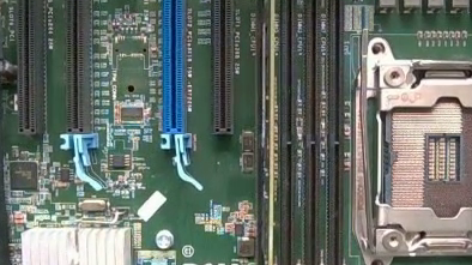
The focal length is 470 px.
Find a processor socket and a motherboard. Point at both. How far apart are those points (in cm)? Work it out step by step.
Processor socket: at (440, 172), depth ≈ 20.3 cm
Motherboard: at (267, 79), depth ≈ 20.2 cm
Difference across the image ≈ 8.4 cm
Depth difference = 20.3 - 20.2 = 0.1 cm
Total distance = √(difference across the image² + depth difference²) = √(8.4² + 0.1²) = 8.4 cm
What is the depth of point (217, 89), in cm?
20.2
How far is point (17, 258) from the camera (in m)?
0.21
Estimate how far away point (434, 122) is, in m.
0.20
